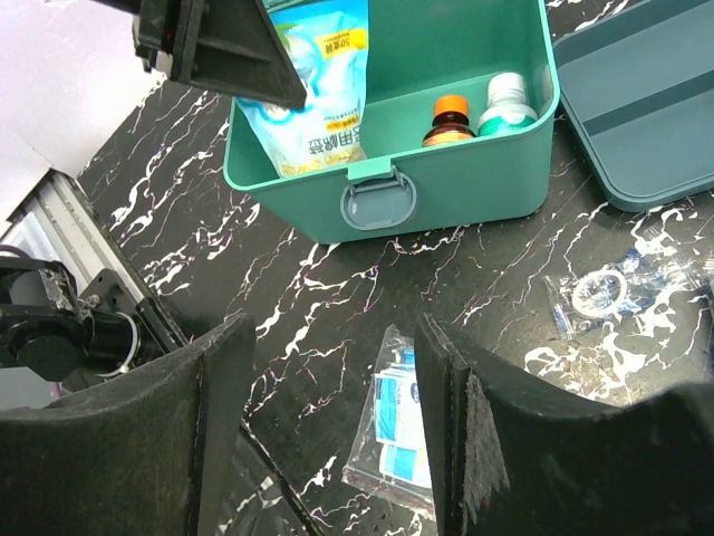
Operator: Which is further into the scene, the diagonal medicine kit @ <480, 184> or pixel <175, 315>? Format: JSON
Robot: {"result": "pixel <175, 315>"}
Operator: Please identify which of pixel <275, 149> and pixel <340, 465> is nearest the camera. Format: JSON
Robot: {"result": "pixel <275, 149>"}
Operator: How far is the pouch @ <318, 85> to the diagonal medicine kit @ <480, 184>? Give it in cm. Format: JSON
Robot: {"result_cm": 12.1}
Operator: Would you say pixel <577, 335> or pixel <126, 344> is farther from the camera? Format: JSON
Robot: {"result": "pixel <126, 344>"}
